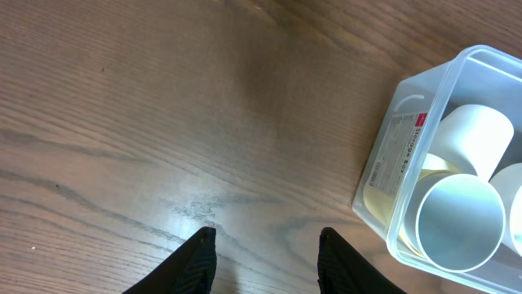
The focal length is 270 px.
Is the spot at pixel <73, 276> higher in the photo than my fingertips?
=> No.
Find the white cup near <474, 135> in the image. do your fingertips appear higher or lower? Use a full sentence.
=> The fingertips are lower in the image.
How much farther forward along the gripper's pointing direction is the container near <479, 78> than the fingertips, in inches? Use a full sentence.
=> The forward offset of the container near <479, 78> from the gripper's fingertips along the gripper's pointing direction is 6.4 in.
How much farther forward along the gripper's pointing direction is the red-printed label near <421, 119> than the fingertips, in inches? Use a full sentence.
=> The forward offset of the red-printed label near <421, 119> from the gripper's fingertips along the gripper's pointing direction is 5.5 in.
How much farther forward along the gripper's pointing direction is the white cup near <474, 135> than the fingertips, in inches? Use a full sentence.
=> The forward offset of the white cup near <474, 135> from the gripper's fingertips along the gripper's pointing direction is 5.9 in.
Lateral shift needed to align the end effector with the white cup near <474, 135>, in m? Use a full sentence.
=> To line the gripper up with the white cup near <474, 135>, it needs to move 0.193 m right.
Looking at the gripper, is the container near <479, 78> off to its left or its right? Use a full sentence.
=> The lateral correction needed for the container near <479, 78> is to the right.
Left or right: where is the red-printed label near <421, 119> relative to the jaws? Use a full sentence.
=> Relative to the end effector, the red-printed label near <421, 119> falls on the right.
